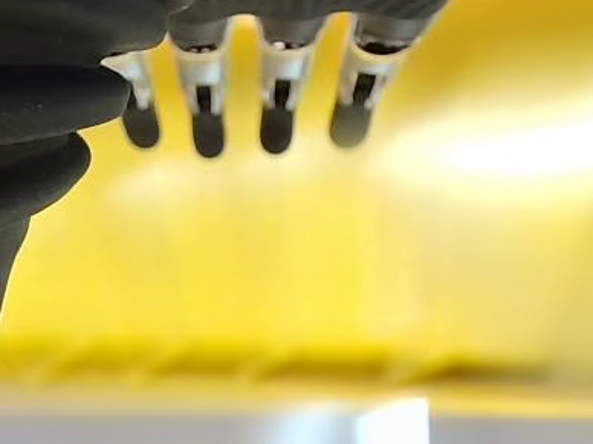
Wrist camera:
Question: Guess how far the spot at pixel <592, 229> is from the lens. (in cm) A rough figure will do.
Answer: 22 cm or so.

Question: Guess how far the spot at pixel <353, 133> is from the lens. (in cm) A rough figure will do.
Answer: 19 cm or so.

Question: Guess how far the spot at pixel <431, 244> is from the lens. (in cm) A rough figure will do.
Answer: 23 cm or so.

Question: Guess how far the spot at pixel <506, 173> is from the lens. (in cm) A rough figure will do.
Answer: 22 cm or so.

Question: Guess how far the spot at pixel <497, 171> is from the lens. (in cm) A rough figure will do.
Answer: 22 cm or so.

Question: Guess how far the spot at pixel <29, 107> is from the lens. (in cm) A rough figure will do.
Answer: 6 cm or so.

